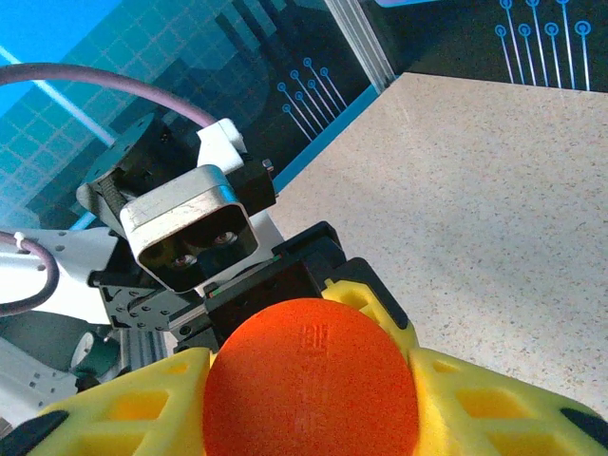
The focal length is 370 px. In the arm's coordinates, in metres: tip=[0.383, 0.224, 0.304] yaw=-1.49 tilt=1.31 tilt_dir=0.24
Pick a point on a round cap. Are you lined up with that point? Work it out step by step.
Round cap: at (309, 379)
Going straight down, the gripper lands at: (310, 369)
Gap right in the picture ≈ 0.006 m
Gap up in the picture ≈ -0.009 m
Picture right, in the arm's axes = (cos(yaw), sin(yaw)) = (cos(-1.49), sin(-1.49)) = (0.081, -0.997)
Picture up, in the arm's axes = (-sin(yaw), cos(yaw)) = (0.997, 0.081)
Move = gap right × picture right + gap up × picture up = 0.006 × (0.081, -0.997) + (-0.009) × (0.997, 0.081) = (-0.008, -0.007) m
Goal = tip + move = (0.383, 0.224) + (-0.008, -0.007) = (0.375, 0.217) m
Distance to move = √((-0.008)² + (-0.007)²) = 0.011 m
Lined up (within 0.02 m)? 0.011 < 0.02, so yes
